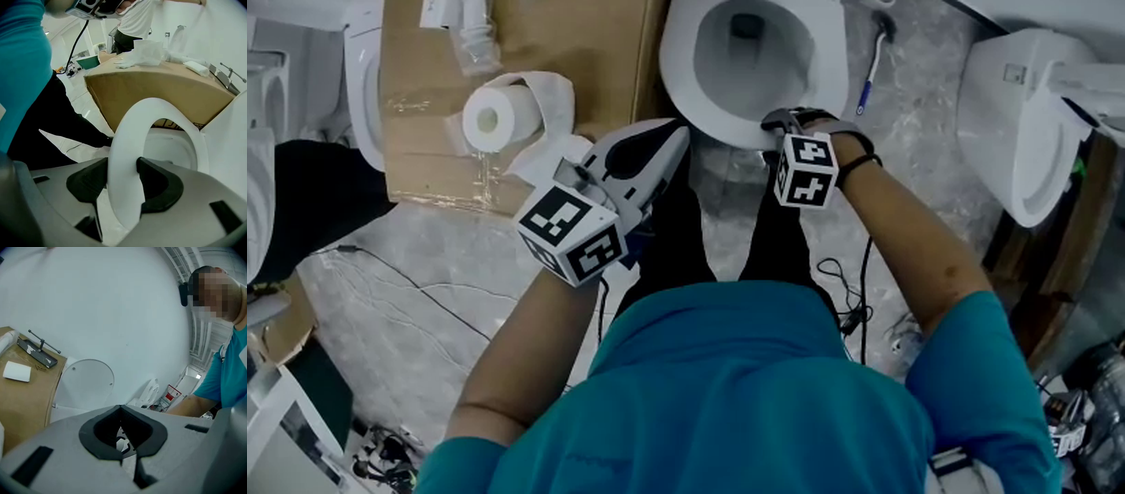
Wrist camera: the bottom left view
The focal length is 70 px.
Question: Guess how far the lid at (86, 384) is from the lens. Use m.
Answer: 0.418 m or so.

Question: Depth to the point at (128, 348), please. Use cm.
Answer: Maybe 74.1 cm.

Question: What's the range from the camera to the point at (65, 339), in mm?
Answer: 420 mm.

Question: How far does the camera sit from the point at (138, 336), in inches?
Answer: About 28.7 in from the camera.

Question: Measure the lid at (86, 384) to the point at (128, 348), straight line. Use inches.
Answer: Approximately 21.0 in.

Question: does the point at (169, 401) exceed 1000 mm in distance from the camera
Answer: Yes

